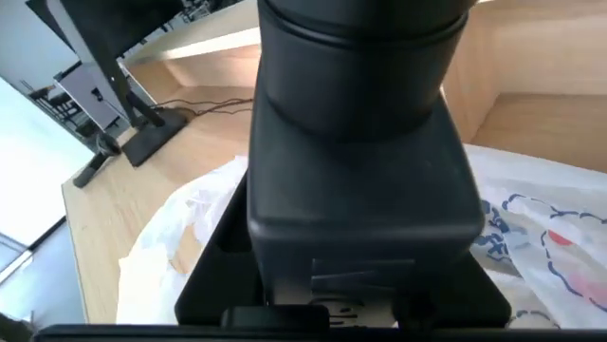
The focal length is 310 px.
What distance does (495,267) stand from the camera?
21.1 centimetres

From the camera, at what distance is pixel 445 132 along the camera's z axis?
6.6cm

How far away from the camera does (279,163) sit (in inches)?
2.43

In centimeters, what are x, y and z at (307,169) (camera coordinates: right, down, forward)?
(0.1, 0.0, 6.1)

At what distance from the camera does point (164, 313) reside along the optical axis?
147 millimetres

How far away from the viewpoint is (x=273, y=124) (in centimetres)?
6.7

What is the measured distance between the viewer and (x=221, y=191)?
0.199m

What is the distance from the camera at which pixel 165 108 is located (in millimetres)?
890

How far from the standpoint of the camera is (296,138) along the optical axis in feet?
0.214

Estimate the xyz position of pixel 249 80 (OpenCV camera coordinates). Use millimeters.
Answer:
(-120, -210, 720)

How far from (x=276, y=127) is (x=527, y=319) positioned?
0.715ft
